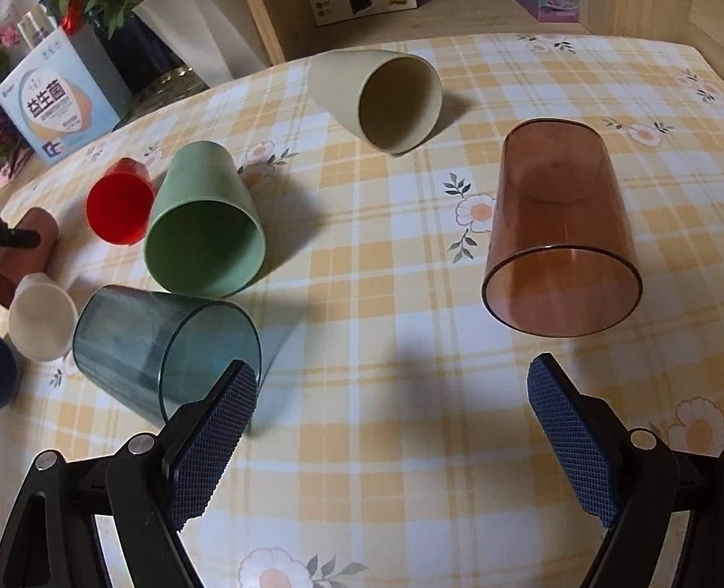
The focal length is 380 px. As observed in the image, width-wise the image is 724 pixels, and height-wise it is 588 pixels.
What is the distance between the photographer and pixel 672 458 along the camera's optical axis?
5.7 cm

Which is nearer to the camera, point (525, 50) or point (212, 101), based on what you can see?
point (525, 50)

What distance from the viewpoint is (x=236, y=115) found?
34.4 cm

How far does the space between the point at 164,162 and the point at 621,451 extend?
0.412 metres

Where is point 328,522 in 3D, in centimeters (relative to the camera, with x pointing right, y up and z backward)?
(-1.6, -10.1, -14.6)

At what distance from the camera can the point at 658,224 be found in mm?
175

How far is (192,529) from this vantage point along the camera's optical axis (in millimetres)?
154

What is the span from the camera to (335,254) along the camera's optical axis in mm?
219

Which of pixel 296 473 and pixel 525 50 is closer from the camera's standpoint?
pixel 296 473

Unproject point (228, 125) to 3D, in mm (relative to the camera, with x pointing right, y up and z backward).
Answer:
(-136, 165, -337)

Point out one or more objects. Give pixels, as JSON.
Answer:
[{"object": "clear brown tumbler", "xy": [560, 232]}]

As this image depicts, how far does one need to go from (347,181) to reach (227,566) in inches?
9.53

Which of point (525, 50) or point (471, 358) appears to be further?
point (525, 50)

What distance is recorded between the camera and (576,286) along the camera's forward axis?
145 millimetres

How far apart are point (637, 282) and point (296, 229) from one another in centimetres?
19.3

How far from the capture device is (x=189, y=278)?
0.702 ft

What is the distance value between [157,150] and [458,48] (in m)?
0.343

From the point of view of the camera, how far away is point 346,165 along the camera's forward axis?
0.259 meters
